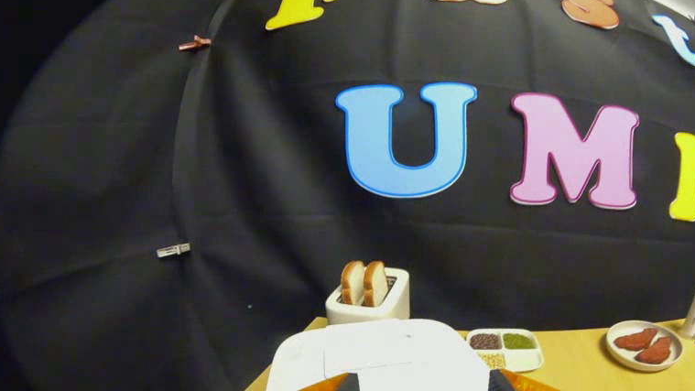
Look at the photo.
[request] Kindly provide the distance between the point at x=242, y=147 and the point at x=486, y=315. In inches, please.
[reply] 32.0
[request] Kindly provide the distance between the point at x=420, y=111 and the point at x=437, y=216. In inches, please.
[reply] 11.0
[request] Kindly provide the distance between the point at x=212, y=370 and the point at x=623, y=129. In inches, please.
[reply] 55.8
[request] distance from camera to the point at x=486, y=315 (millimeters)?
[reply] 597
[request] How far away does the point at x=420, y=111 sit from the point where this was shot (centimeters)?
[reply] 63.5
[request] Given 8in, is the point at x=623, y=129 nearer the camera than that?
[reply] nope
